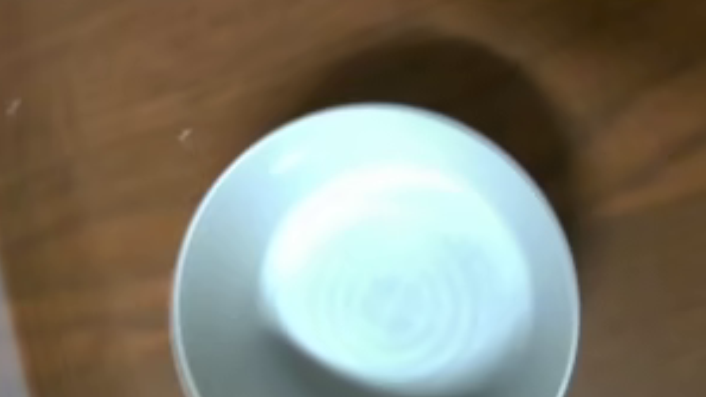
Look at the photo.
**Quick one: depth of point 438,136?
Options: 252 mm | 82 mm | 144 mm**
252 mm

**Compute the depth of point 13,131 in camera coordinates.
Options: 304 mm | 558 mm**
304 mm

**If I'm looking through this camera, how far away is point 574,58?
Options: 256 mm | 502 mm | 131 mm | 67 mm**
256 mm

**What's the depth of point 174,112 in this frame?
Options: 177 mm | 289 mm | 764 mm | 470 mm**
289 mm

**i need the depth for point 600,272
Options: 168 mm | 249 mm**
249 mm

